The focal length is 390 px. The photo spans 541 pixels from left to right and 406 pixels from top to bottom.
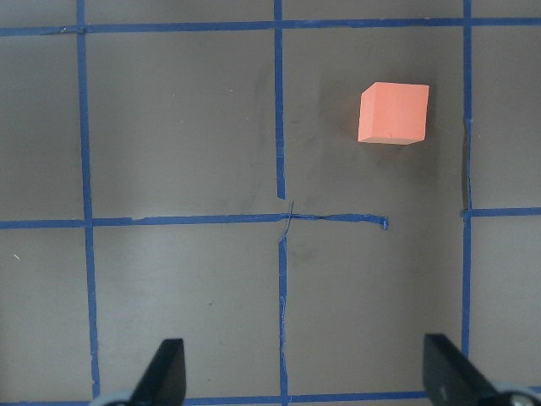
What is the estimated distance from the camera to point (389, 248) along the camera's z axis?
1.647ft

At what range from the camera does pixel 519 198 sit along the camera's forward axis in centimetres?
50.0

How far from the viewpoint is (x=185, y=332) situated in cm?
50.6

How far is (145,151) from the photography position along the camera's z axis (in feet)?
1.61

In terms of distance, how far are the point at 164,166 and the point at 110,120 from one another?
8.7cm

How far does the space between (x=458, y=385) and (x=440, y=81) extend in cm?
45.3

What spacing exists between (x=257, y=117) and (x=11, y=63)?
1.018 ft

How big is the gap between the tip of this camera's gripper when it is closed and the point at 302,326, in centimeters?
36.2

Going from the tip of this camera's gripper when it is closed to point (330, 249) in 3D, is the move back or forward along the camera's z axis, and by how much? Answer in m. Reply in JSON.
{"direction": "forward", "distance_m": 0.341}

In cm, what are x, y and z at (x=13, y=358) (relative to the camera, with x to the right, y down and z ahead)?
(-33.6, 20.0, 50.6)

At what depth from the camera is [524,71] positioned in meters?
0.49

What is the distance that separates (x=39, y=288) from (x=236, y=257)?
0.26 meters

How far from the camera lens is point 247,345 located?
0.51 meters

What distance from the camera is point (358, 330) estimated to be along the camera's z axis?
50.9 centimetres

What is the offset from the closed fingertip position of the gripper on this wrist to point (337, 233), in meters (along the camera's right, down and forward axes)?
(0.072, -0.021, 0.340)

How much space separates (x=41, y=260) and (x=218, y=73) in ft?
1.07

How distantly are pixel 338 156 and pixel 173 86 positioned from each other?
222 mm

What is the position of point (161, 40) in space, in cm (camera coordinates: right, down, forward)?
(-13.5, -20.2, 48.1)

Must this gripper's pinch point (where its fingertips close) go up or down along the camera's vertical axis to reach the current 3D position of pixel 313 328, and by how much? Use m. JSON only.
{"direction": "down", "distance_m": 0.103}

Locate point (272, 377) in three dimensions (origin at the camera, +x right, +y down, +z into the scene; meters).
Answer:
(0.001, 0.226, 0.512)

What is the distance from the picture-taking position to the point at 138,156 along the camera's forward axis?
0.49m

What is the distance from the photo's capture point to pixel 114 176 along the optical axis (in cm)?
49.2
